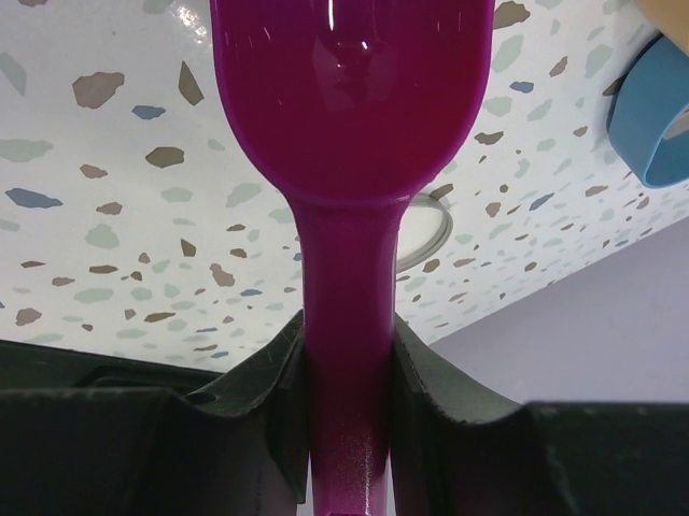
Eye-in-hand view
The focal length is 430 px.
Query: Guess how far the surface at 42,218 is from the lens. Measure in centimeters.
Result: about 19.5 cm
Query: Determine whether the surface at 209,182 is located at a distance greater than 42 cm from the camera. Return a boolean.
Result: false
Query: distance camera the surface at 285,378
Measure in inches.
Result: about 3.3 in
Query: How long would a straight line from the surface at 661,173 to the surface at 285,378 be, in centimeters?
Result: about 29.8 cm
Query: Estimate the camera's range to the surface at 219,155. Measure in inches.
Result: about 7.8 in
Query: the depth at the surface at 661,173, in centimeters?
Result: about 27.3 cm
